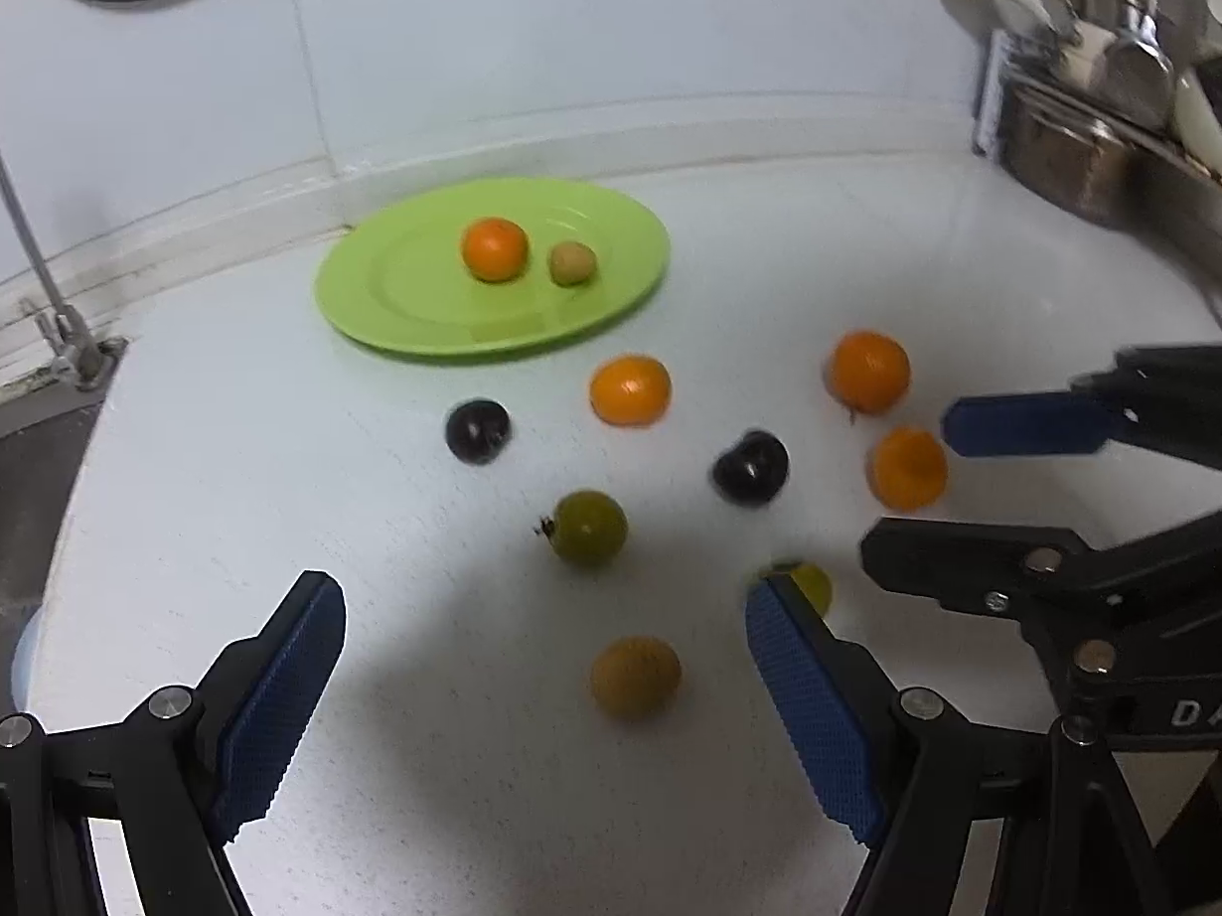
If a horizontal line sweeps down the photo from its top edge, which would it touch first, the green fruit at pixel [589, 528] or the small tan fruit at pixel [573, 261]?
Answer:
The small tan fruit.
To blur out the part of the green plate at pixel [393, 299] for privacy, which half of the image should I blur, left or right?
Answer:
Left.
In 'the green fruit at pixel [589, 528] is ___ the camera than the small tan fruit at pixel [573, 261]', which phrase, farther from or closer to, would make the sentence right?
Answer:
Closer to.
